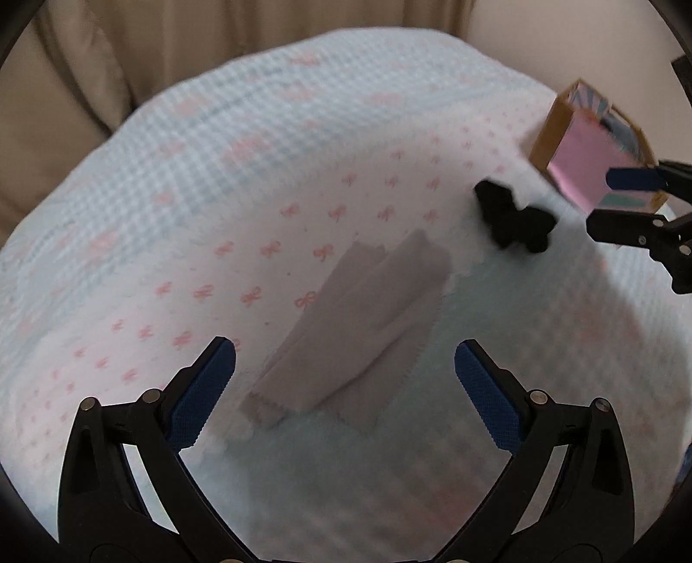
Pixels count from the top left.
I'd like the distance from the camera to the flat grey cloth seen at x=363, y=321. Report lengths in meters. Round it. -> About 0.15 m.
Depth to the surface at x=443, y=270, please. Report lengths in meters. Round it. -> About 0.16 m.
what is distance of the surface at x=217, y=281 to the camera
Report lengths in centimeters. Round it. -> About 16 cm.
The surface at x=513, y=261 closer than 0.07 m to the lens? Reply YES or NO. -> NO.
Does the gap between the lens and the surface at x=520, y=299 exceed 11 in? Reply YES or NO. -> NO.
